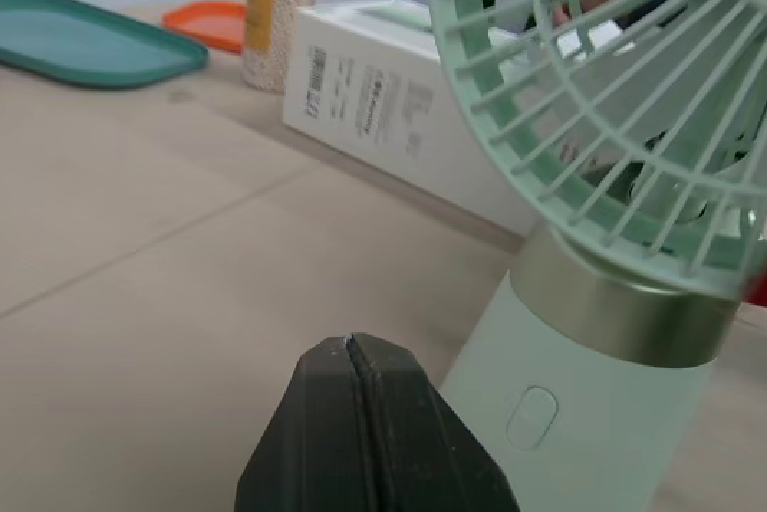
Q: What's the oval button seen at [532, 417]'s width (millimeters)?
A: I'd estimate 11 millimeters.
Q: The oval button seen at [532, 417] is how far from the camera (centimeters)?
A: Close to 17.6 centimeters.
